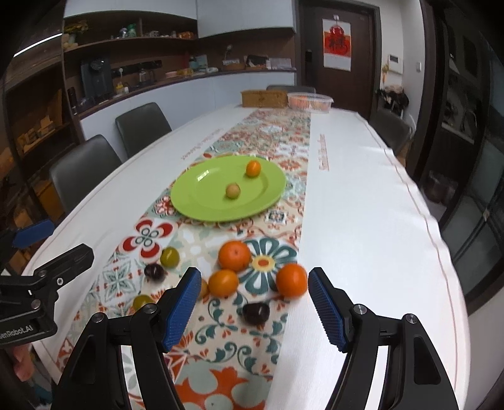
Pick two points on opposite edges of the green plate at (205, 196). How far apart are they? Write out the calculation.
Real size ≈ 21.7 cm
Edge pixels: (170, 200), (286, 176)
Size in pixels = √((286 - 170)² + (200 - 176)²) = 118 px
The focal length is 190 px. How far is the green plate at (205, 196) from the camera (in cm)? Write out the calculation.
Depth = focal length · real size / size in pixels = 190 · 21.7 / 118 = 34.9 cm
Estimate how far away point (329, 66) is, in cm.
164.0
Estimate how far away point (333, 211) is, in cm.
31.1
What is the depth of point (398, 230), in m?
0.270
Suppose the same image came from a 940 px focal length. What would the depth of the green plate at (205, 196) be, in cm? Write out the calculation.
Depth = focal length · real size / size in pixels = 940 · 21.7 / 118 = 172.9 cm
